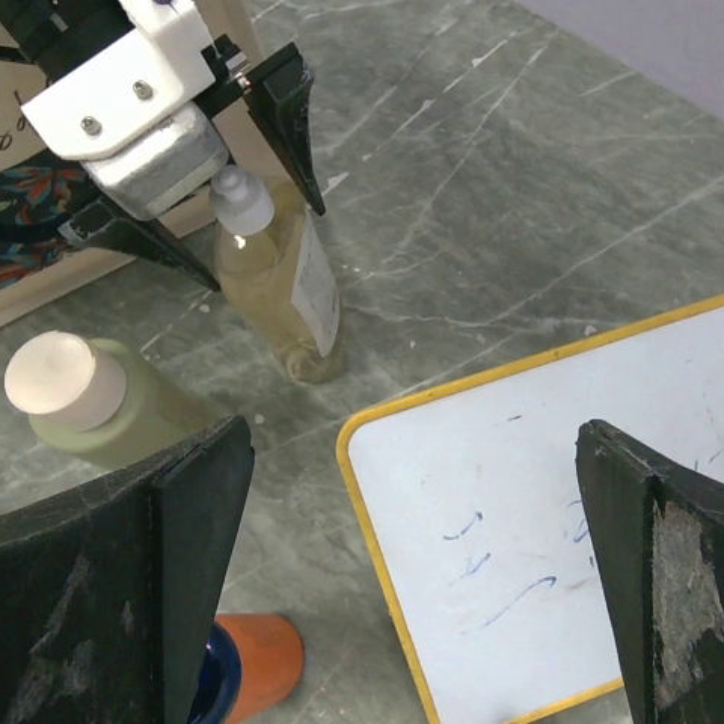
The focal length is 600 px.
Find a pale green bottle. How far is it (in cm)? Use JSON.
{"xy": [98, 403], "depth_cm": 31.5}
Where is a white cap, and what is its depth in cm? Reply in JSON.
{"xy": [61, 380], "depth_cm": 30.4}
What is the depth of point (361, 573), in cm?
40.9
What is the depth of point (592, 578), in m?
0.340
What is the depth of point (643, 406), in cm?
32.6
